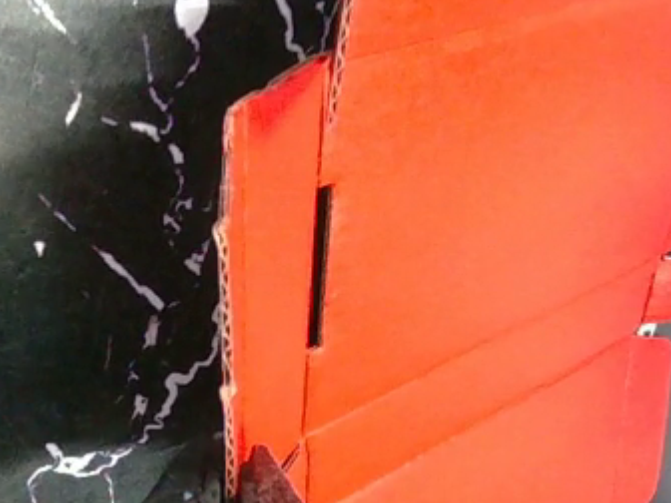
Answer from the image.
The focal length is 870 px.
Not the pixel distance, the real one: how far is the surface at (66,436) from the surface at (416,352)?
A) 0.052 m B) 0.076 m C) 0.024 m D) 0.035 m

B

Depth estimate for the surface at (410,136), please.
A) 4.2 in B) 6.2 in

B

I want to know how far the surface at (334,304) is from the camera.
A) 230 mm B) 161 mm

B

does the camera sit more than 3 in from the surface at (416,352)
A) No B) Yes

B

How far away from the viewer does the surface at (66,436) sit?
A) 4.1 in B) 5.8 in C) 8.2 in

B

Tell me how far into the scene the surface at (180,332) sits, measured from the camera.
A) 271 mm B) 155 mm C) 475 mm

B

